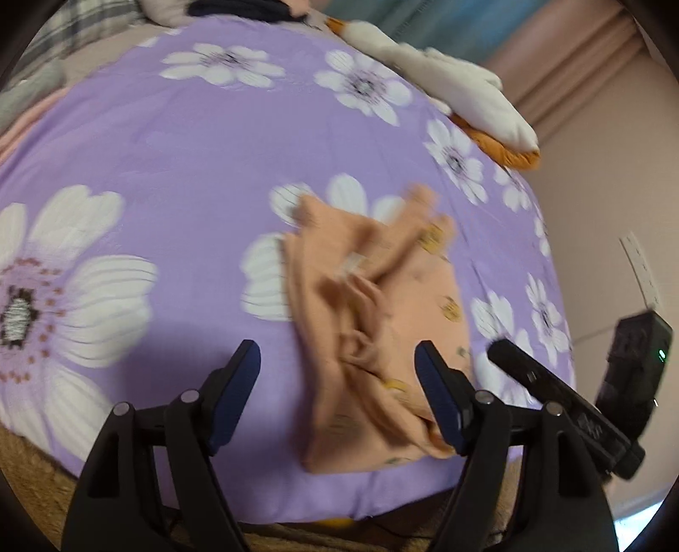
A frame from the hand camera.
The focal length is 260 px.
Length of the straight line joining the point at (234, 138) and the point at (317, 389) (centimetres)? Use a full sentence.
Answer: The segment joining the point at (234, 138) and the point at (317, 389) has a length of 26.6 centimeters.
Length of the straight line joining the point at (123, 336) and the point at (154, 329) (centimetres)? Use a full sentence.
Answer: The segment joining the point at (123, 336) and the point at (154, 329) has a length of 2.3 centimeters.
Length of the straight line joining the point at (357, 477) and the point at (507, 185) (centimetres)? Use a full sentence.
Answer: The segment joining the point at (357, 477) and the point at (507, 185) has a length of 84.9 centimeters.
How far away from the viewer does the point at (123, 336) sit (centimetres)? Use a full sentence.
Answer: Relative to the camera, the point at (123, 336) sits at a depth of 11.6 centimeters.
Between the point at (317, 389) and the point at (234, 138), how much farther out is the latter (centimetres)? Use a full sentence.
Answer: The distance from the camera to the point at (234, 138) exceeds that to the point at (317, 389) by 7.6 centimeters.
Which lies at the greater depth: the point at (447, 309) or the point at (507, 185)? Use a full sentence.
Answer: Comparing the point at (507, 185) and the point at (447, 309), the more distant object is the point at (507, 185).
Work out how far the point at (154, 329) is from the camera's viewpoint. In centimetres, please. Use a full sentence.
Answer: The point at (154, 329) lies at roughly 13.1 centimeters from the camera.
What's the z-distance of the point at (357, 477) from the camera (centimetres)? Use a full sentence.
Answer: The range from the camera to the point at (357, 477) is 14.9 centimeters.
